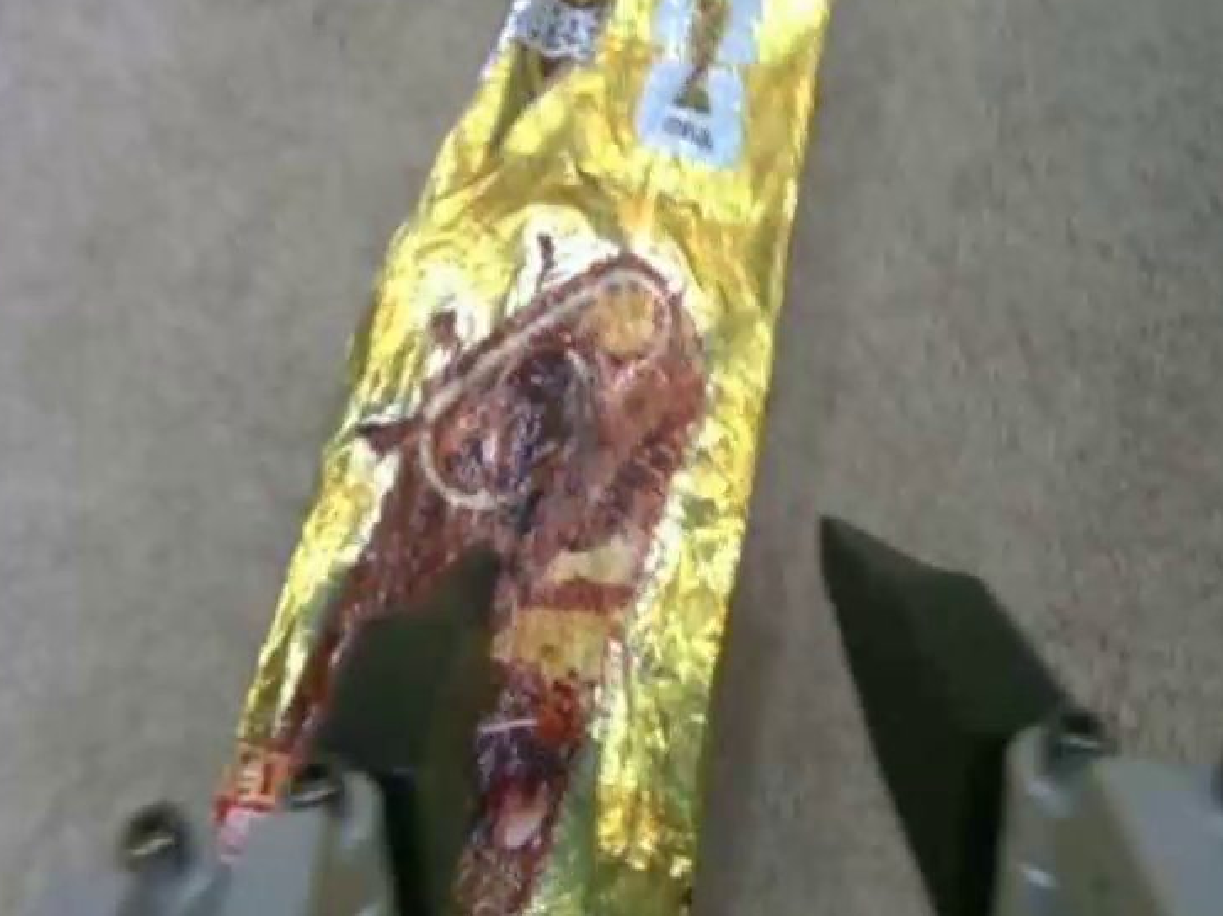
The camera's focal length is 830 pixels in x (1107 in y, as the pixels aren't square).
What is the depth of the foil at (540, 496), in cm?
13.4
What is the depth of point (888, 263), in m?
0.16
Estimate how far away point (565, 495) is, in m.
0.13
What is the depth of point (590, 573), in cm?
13.1
